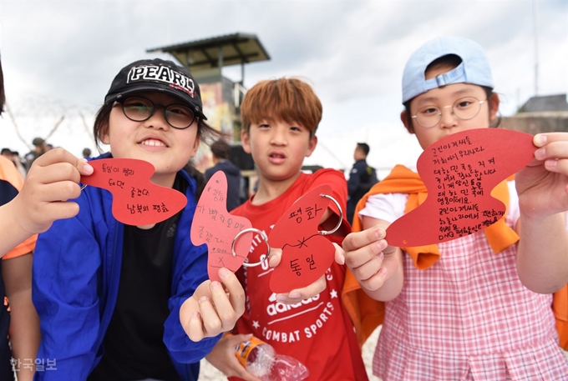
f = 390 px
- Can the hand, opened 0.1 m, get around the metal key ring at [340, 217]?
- Yes.
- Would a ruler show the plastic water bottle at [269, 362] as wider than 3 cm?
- Yes.
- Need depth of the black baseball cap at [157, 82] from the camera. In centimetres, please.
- 63.0 cm.
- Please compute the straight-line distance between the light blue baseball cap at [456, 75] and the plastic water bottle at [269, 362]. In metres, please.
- 0.603 m.
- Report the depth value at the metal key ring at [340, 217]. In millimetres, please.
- 597 mm.
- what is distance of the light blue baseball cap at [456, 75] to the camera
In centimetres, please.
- 65.5 cm.
